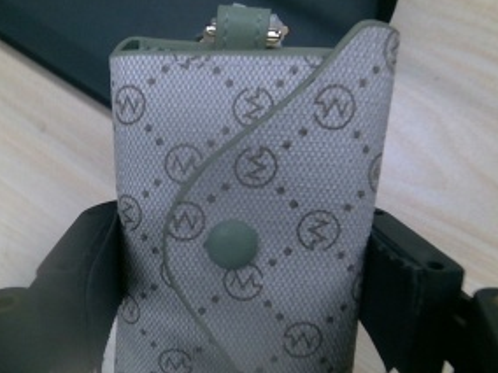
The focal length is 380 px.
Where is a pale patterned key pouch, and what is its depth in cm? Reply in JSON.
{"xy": [251, 121], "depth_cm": 7.0}
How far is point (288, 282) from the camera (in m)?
0.075
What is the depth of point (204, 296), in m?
0.077
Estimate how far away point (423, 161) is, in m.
0.188
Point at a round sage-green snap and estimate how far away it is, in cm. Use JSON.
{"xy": [230, 244], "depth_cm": 7.4}
